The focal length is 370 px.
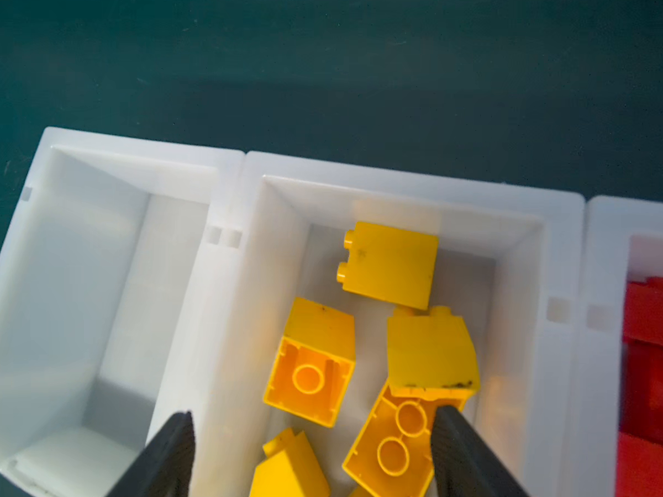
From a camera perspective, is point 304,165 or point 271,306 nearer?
point 304,165

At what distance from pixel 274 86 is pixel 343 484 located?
0.718ft

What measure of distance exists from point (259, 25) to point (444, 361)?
0.233m

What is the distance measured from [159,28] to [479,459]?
32.3 cm

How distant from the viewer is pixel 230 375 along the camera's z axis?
0.493 feet

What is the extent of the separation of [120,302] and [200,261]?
0.426 feet

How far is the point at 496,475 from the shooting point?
3.02 inches

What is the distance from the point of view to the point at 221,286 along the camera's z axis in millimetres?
141

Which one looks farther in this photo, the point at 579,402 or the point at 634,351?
the point at 634,351

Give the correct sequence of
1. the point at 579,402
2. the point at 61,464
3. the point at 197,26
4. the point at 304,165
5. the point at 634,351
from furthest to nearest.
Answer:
the point at 197,26, the point at 61,464, the point at 634,351, the point at 304,165, the point at 579,402

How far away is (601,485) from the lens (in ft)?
0.362

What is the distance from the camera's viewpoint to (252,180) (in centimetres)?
14.5

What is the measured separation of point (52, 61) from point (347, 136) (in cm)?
27.6

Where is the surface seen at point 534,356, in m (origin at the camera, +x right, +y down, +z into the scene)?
(0.058, 0.029, 0.117)

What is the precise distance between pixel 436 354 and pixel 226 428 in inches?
3.55

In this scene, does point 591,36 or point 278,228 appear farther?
point 591,36

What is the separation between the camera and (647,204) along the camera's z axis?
0.117 meters

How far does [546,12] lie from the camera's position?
0.211m

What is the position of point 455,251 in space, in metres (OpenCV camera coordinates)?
(0.061, 0.000, 0.194)

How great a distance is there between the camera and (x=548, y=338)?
0.384 feet

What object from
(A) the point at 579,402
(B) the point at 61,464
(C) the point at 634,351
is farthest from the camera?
(B) the point at 61,464

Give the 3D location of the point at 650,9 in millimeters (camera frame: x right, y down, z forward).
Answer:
(164, -117, 200)

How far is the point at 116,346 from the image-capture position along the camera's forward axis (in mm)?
231
